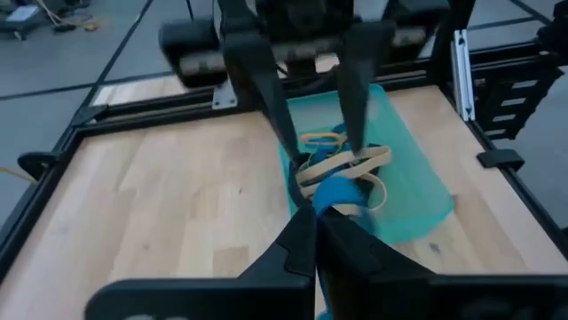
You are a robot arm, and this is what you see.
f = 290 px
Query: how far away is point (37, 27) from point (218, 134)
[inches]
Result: 173.3
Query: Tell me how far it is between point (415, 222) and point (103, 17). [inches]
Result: 168.4
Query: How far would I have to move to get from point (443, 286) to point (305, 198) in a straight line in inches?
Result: 12.7
